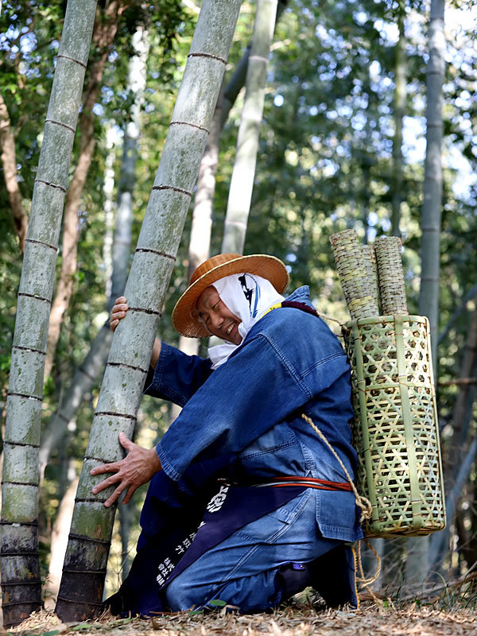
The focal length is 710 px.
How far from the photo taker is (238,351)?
2.88m

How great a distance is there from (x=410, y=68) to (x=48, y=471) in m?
8.73

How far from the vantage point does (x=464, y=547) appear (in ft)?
24.3

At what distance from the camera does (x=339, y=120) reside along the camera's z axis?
12.4 metres

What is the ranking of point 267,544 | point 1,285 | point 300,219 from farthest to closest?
point 300,219 > point 1,285 > point 267,544

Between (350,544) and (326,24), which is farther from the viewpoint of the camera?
(326,24)

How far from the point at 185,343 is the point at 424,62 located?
590 centimetres

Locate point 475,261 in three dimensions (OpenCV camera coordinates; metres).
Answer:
(3.52, -0.85, 10.64)

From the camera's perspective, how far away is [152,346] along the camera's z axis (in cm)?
298

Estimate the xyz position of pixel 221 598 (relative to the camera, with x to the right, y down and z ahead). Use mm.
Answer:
(-65, 1058, 2697)

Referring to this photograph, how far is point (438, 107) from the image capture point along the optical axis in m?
5.63

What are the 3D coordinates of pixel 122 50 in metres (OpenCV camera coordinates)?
(-0.90, -2.08, 5.55)

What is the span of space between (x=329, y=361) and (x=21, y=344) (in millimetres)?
1295

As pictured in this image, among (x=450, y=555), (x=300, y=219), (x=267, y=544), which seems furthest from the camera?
(x=300, y=219)

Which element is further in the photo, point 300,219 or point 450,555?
point 300,219

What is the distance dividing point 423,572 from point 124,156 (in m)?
5.32

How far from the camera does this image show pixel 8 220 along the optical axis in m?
6.40

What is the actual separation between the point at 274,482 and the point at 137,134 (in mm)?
6274

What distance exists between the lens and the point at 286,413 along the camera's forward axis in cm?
281

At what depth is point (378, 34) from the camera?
691 cm

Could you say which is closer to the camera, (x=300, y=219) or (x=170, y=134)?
(x=170, y=134)

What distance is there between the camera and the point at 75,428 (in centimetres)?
1364

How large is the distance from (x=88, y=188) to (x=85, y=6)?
14.4 ft
